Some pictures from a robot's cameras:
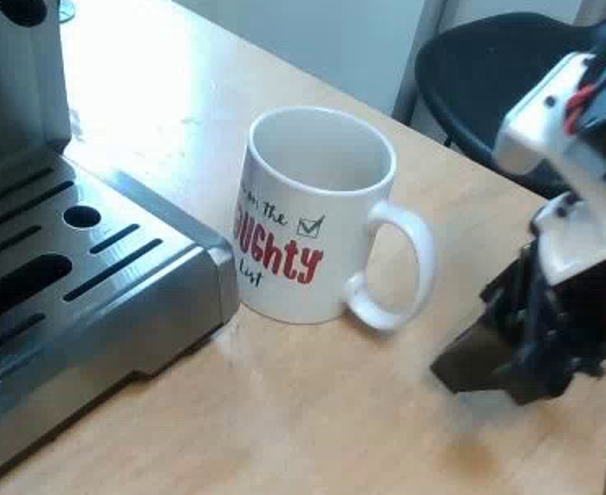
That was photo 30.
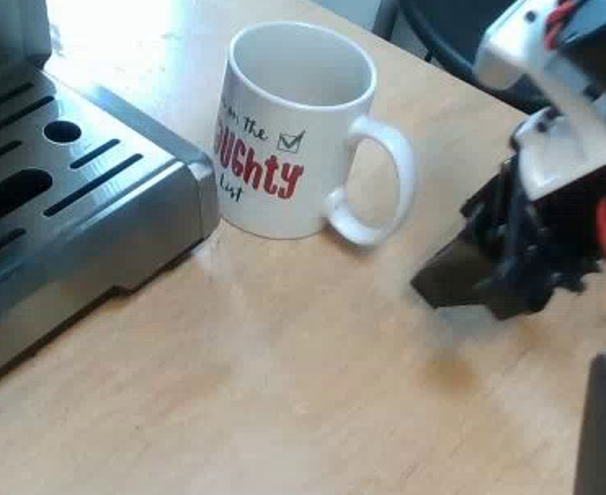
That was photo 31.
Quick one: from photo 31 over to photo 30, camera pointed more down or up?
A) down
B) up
B) up
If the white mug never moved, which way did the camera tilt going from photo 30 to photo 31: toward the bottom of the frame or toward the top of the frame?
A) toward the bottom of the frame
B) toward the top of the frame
A) toward the bottom of the frame
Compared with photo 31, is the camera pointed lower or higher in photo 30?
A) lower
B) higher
B) higher
